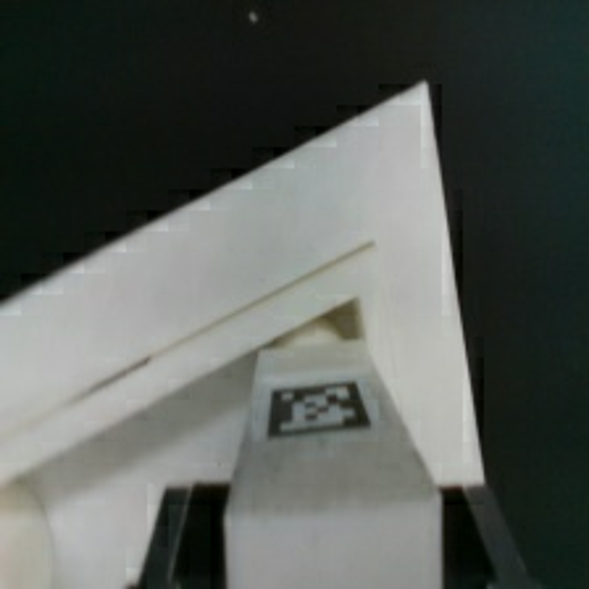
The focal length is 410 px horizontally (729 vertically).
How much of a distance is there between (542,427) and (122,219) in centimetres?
16.0

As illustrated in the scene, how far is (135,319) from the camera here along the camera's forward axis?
0.409ft

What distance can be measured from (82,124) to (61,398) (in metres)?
0.055

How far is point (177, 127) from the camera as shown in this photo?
0.147 meters

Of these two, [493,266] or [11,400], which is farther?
[493,266]

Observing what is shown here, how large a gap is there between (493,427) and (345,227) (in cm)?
7.8

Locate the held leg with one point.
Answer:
(324, 435)

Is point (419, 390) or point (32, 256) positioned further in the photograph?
point (32, 256)

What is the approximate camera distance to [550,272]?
0.150 metres

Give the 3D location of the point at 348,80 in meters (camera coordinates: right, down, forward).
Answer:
(0.017, -0.041, 0.146)

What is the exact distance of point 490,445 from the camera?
0.156 metres

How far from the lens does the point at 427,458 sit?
0.414ft

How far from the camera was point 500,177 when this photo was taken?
0.148 meters

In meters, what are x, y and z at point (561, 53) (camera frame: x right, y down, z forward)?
(0.091, -0.046, 0.145)

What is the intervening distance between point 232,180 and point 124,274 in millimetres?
42

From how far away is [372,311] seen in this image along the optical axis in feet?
0.405

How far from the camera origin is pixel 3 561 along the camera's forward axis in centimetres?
14.5
